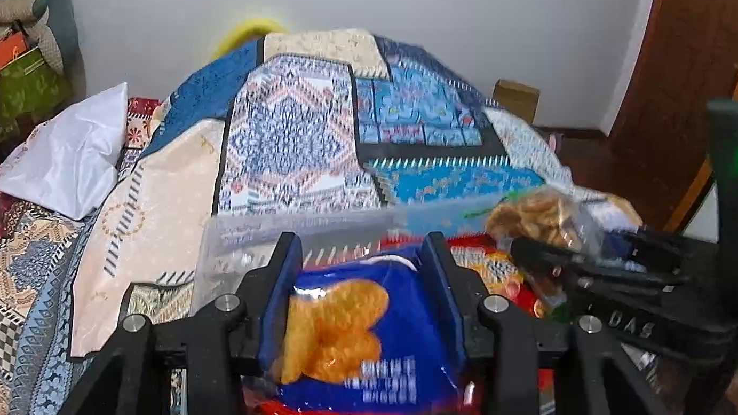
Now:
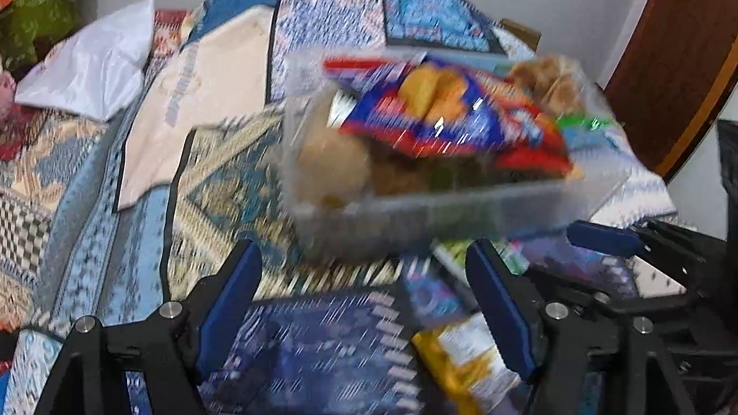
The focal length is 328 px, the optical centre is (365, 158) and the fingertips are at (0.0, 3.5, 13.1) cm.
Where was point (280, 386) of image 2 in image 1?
out of view
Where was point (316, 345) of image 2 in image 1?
out of view
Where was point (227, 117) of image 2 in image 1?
[165, 273]
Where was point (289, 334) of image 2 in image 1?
out of view
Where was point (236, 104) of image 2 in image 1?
[178, 251]
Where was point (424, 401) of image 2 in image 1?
out of view
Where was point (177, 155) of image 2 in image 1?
[115, 317]
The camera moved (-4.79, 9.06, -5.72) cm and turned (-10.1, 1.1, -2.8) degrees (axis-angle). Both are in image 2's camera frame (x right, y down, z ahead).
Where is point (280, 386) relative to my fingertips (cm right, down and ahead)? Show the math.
In image 1: out of view, so can't triangulate
Depth by eye ≈ 14.6 cm
Right of the camera ≈ -4.7 cm
Down from the camera ≈ 12.7 cm
From the fingertips = (right, down, depth) − fingertips = (-4.7, 12.7, 14.6) − (0.0, 3.5, 13.1) = (-4.7, 9.2, 1.5) cm
Between the fingers? no
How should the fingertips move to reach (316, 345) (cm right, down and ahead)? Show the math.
In image 1: out of view, so can't triangulate
Depth by eye ≈ 16.7 cm
Right of the camera ≈ -2.8 cm
Down from the camera ≈ 10.9 cm
From the fingertips = (right, down, depth) − fingertips = (-2.8, 10.9, 16.7) − (0.0, 3.5, 13.1) = (-2.8, 7.4, 3.6) cm
Between the fingers? no
